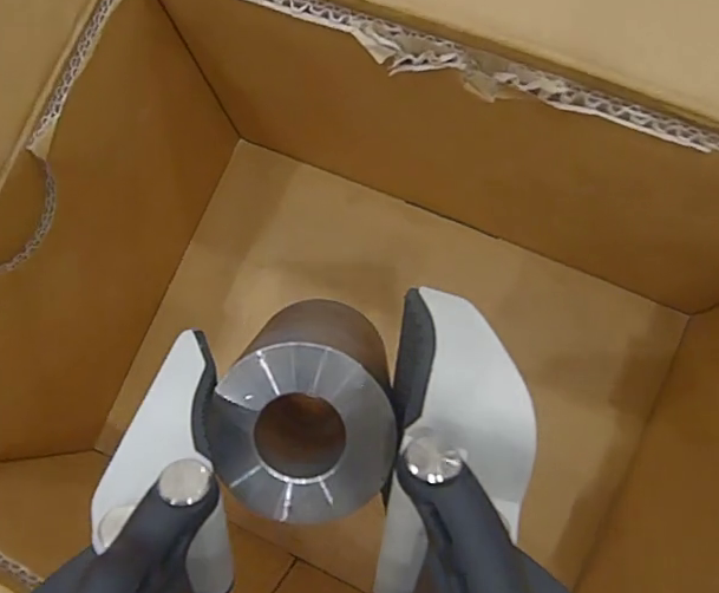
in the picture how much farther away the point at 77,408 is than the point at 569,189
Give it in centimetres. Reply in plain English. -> By about 5.3 centimeters.
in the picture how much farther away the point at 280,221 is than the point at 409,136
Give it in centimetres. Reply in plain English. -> By about 8.4 centimeters.
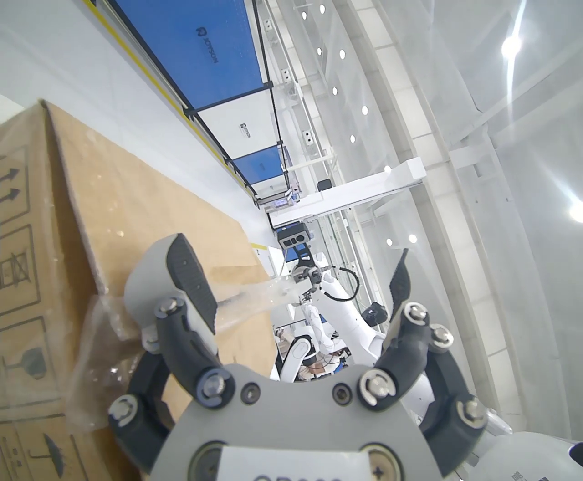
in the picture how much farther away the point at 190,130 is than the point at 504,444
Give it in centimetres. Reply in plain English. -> By about 224.4 centimeters.
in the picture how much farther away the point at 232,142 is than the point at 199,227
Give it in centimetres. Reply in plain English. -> By about 309.2 centimeters.
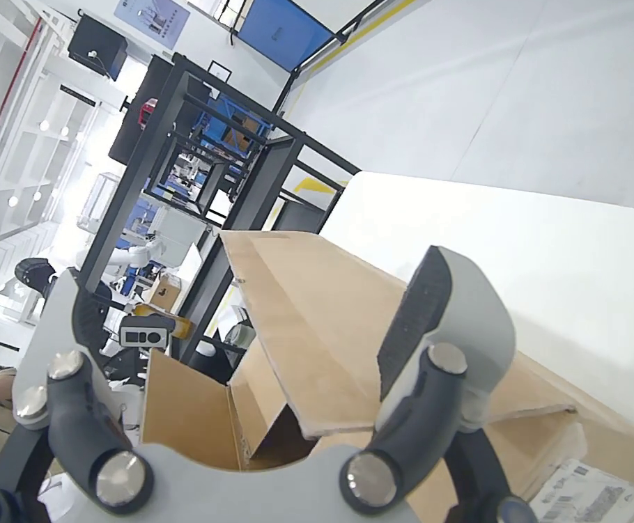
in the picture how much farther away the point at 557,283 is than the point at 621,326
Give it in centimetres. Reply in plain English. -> By about 5.1 centimeters.
